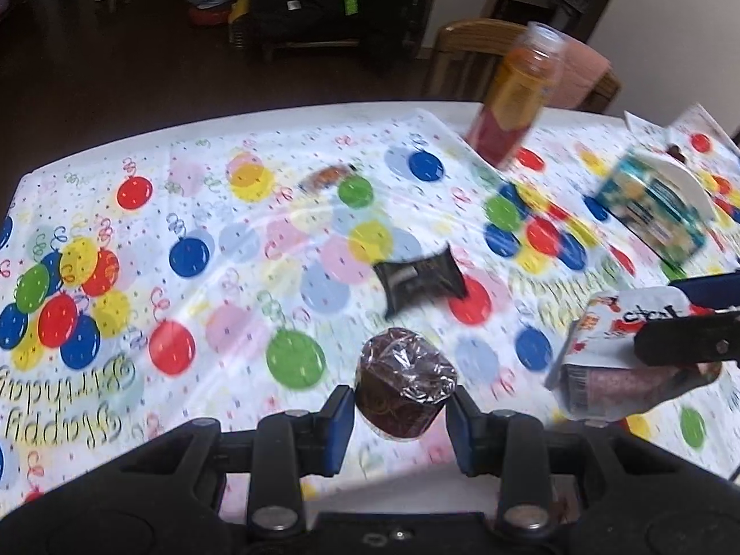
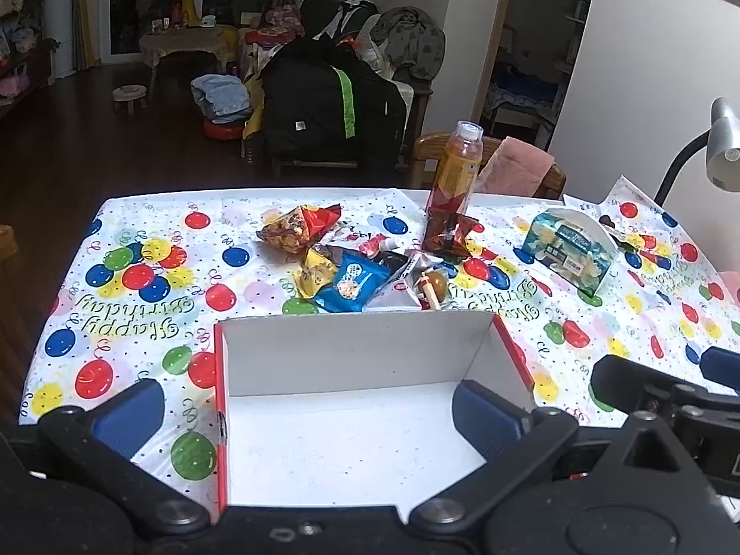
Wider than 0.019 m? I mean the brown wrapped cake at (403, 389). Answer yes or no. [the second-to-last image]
Yes.

